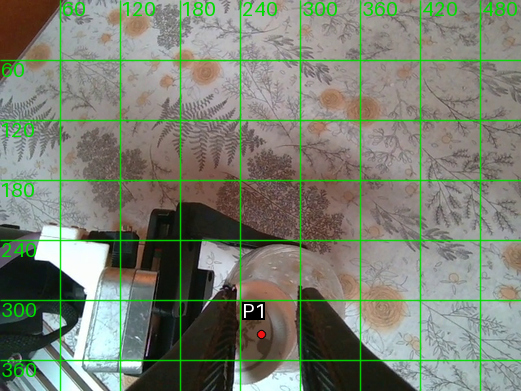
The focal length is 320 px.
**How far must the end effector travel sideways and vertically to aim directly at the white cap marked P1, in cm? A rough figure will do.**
left: 0, then down: 1

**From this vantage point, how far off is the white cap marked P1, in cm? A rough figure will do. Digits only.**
10

